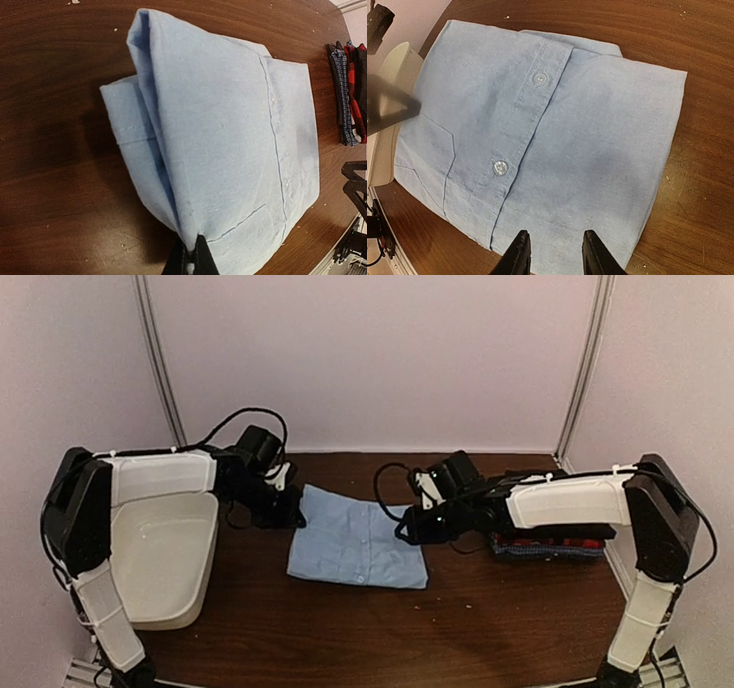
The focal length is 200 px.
<question>Could you figure out which of the point at column 463, row 157 and the blue cloth at column 555, row 252 is farther away?
A: the point at column 463, row 157
B: the blue cloth at column 555, row 252</question>
<answer>A</answer>
<question>Could you figure out which of the point at column 612, row 241 and the point at column 506, row 39 is farther away?
A: the point at column 612, row 241
B: the point at column 506, row 39</question>
<answer>B</answer>
<question>Give the 3D distance separating the point at column 506, row 39 and the blue cloth at column 555, row 252.
A: 228 millimeters
B: 499 millimeters</question>
<answer>A</answer>
<question>The point at column 608, row 216 is how far from the point at column 647, row 145?
A: 41 millimeters
B: 113 millimeters
C: 68 millimeters</question>
<answer>C</answer>
<question>Please report the distance between the lens and the point at column 608, row 216.
A: 17 millimeters
B: 35 millimeters
C: 151 millimeters
D: 73 millimeters</question>
<answer>C</answer>
<question>Estimate how far the point at column 567, row 263 lies from the point at column 463, row 157 in the physical scene.
A: 314 millimeters
B: 150 millimeters
C: 217 millimeters
D: 104 millimeters</question>
<answer>B</answer>
<question>camera to the point at column 567, row 263 distance pls
A: 148 millimeters
B: 84 millimeters</question>
<answer>A</answer>
